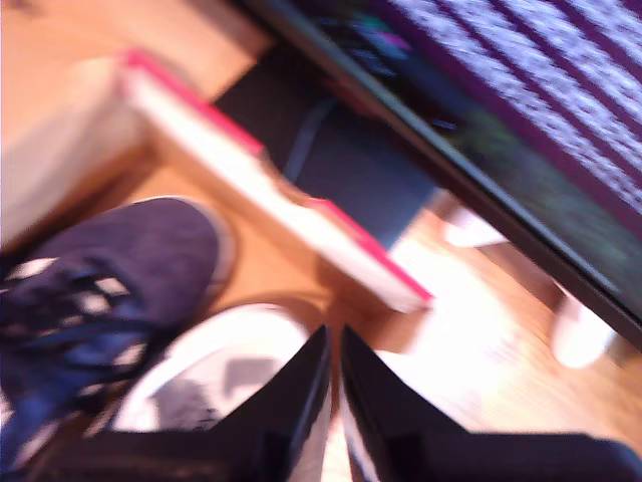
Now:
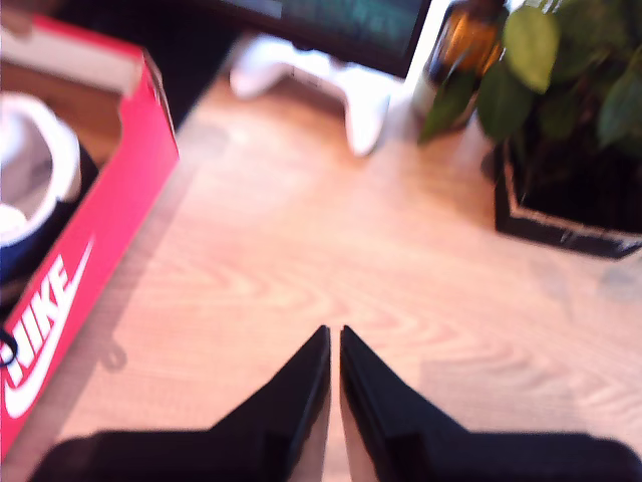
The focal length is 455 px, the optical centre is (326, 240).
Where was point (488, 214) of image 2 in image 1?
out of view
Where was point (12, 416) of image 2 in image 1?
out of view
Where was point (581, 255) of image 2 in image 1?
out of view
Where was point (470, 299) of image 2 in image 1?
out of view
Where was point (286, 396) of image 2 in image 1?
on the gripper
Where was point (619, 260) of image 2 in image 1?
out of view
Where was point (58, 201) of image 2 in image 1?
hidden
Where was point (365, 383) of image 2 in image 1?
on the gripper
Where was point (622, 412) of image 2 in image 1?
out of view
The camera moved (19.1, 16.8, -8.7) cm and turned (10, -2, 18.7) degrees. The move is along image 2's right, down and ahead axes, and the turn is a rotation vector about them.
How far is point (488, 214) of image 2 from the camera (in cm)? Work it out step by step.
Same point in image 1: out of view, so can't triangulate
Depth by eye: about 42.2 cm
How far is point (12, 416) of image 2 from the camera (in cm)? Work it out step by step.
Same point in image 1: out of view, so can't triangulate
Depth by eye: about 27.0 cm
